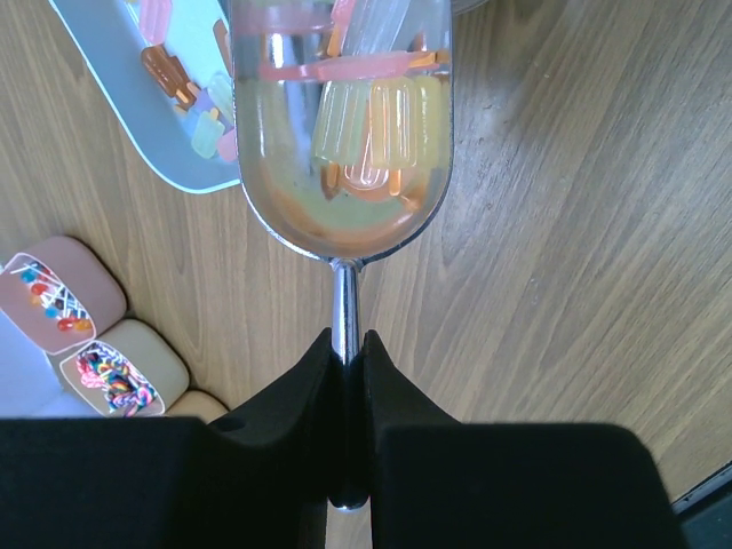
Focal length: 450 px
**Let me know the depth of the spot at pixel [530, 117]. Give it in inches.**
The depth at the spot at pixel [530, 117] is 7.7 inches.

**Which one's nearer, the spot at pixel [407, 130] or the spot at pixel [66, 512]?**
Of the spot at pixel [66, 512] and the spot at pixel [407, 130], the one nearer the lens is the spot at pixel [66, 512].

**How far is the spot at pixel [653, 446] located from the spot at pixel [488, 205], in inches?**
distance from the spot at pixel [653, 446] to the spot at pixel [488, 205] is roughly 7.0 inches

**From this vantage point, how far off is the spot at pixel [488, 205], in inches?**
The distance from the camera to the spot at pixel [488, 205] is 8.9 inches.

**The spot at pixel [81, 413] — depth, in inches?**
The camera is separated from the spot at pixel [81, 413] by 29.5 inches.

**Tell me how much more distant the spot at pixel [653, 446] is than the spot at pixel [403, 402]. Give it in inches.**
The front-to-back separation from the spot at pixel [403, 402] back to the spot at pixel [653, 446] is 7.0 inches.

